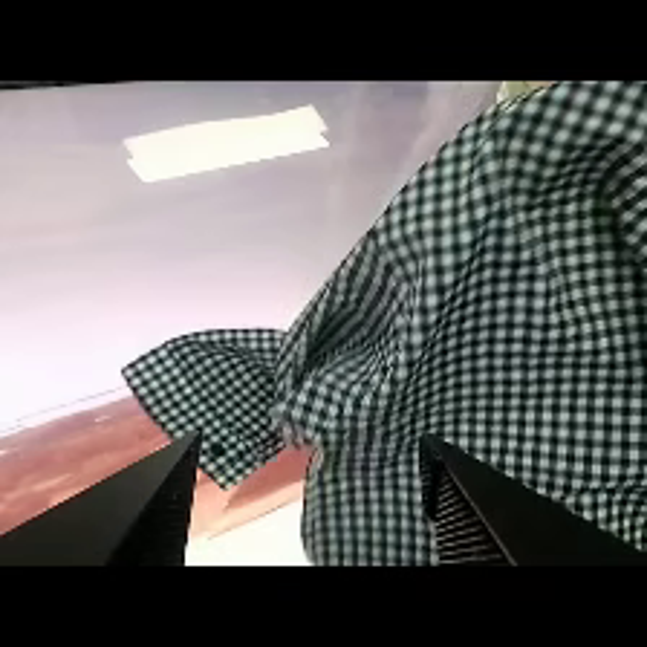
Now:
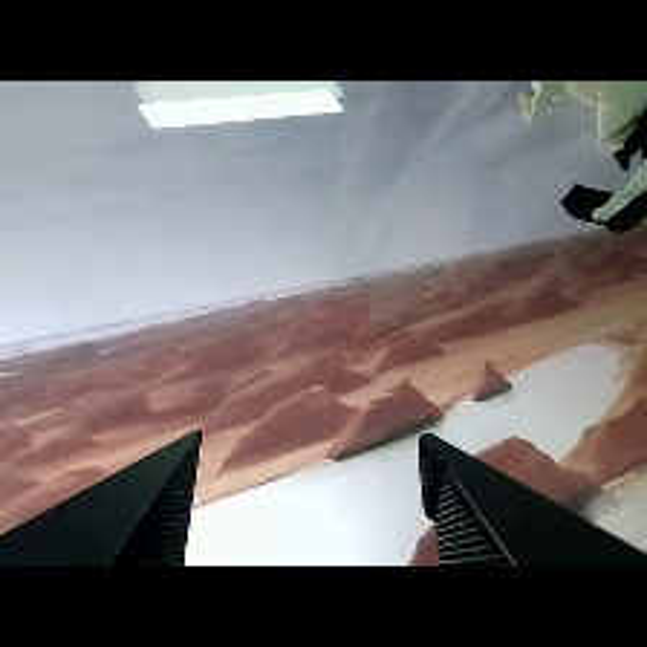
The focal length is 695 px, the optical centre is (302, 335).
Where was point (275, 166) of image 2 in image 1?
[265, 207]
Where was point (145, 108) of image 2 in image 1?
[136, 162]
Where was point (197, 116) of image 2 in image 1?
[187, 166]
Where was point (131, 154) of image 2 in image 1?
[124, 206]
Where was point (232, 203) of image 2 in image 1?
[224, 246]
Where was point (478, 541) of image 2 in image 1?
on the gripper
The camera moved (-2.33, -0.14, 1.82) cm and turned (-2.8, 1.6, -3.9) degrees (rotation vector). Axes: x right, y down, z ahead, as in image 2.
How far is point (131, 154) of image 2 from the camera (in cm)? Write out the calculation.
In image 1: (124, 206)
Lens distortion: small
Without the rotation = (124, 206) rotated by (2.8, -1.6, 3.9) degrees = (112, 157)
Parallax in x = 112 - 131 = -19 px
Pixels from centre = 112 - 302 = -190 px
Depth = (focal length * move right - pixels from centre * move ahead) / parallax = (695 * (-2.33) - (-190) * 1.82) / (-19) = (-1619.35 - (-345.8)) / (-19) = -1273.55 / (-19) = 67.0 cm
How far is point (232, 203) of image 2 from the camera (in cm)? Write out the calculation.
In image 1: (224, 246)
Lens distortion: small
Without the rotation = (224, 246) rotated by (2.8, -1.6, 3.9) degrees = (211, 205)
Parallax in x = 211 - 232 = -21 px
Pixels from centre = 211 - 302 = -91 px
Depth = (focal length * move right - pixels from centre * move ahead) / parallax = (695 * (-2.33) - (-91) * 1.82) / (-21) = (-1619.35 - (-165.62)) / (-21) = -1453.73 / (-21) = 69.2 cm
